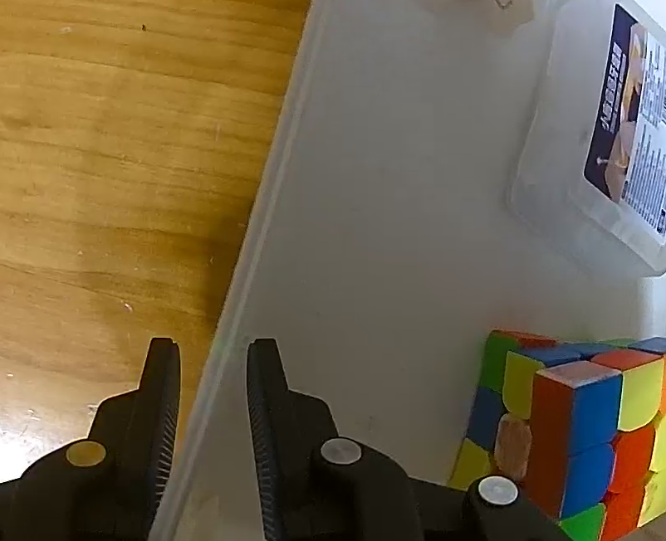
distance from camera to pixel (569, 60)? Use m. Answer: 0.180 meters
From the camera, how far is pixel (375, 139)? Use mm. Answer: 181 millimeters
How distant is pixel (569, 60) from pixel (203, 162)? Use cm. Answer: 15.2 centimeters
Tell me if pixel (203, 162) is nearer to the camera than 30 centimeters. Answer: yep
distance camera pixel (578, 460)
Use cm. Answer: 12.5 centimeters
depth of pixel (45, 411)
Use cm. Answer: 16.5 centimeters
